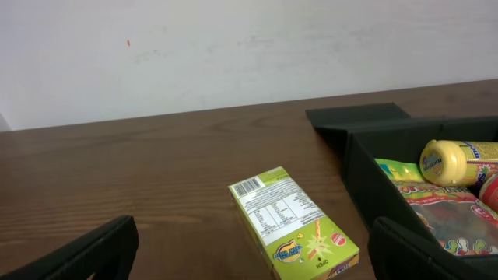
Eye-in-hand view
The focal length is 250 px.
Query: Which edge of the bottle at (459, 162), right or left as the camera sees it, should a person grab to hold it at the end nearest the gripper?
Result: Left.
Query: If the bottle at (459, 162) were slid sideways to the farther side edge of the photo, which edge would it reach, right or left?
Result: Left.
